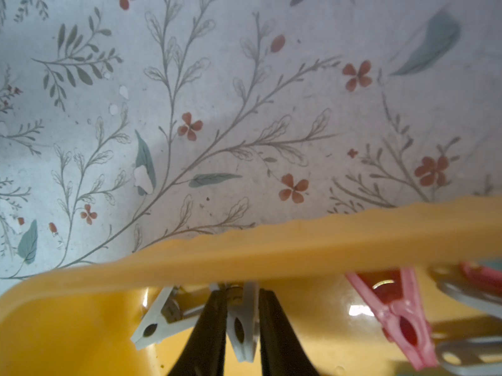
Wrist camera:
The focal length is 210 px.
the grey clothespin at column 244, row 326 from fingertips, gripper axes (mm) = 1 right, then 9 down, then 4 back
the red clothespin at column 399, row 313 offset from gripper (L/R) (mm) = 62 right
